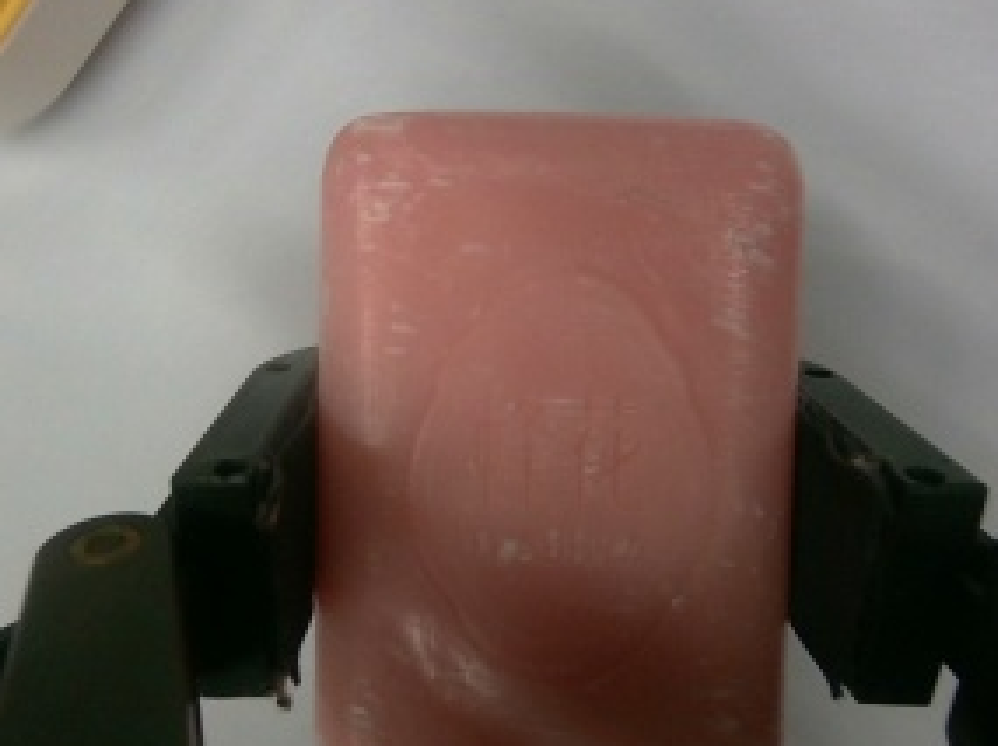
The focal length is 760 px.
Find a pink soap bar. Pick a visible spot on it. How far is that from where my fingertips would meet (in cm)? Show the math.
Where the fingertips would meet: pixel (520, 429), depth ~ 11.2 cm
Pink soap bar: pixel (558, 460), depth ~ 6.8 cm
Ahead = object depth - fingertip depth = 6.8 - 11.2 = -4.4 cm
Right of the fingertips ~ 0.0 cm
Down from the fingertips ~ 0.0 cm
Straight-line distance = sqrt(ahead**2 + right**2 + down**2) = sqrt((-4.4)**2 + 0.0**2 + 0.0**2) = 4.4 cm
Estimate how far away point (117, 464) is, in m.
0.144
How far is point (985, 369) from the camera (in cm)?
13.4
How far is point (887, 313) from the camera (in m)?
0.134
